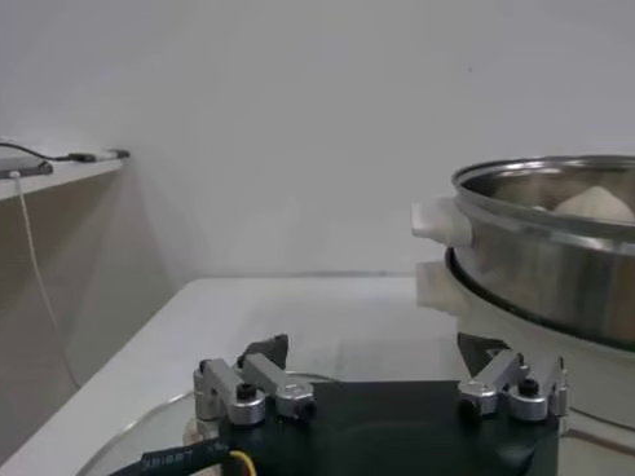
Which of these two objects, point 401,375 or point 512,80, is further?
point 512,80

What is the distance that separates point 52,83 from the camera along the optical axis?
2.309ft

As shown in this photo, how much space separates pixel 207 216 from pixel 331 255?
219mm

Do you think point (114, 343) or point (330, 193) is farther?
point (114, 343)

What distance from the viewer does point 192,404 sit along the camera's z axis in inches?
17.34

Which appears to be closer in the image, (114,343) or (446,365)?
(446,365)

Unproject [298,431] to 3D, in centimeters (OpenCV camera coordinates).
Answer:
(-0.6, 6.6, 14.5)

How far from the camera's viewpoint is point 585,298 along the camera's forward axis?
0.753 ft

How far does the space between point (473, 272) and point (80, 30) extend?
68.8 cm

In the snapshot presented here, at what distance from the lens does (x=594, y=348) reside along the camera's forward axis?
23.1cm

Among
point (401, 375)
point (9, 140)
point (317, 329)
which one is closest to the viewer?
point (401, 375)

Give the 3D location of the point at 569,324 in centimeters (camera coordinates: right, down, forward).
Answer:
(15.0, 5.1, 24.0)

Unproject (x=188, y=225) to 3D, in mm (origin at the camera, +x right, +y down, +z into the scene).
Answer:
(-218, -21, 743)

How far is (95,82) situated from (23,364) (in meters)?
0.578

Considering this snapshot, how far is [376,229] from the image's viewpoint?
698 millimetres

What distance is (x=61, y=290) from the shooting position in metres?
0.815

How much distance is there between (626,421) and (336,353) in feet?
1.025

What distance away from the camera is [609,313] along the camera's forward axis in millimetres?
222

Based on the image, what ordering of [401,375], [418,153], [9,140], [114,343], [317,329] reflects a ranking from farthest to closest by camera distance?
[114,343], [9,140], [418,153], [317,329], [401,375]

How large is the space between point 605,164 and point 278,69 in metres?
0.460

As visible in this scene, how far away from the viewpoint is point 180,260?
764mm

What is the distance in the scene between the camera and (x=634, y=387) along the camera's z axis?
22.8cm

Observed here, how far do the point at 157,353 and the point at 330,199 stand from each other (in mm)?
338
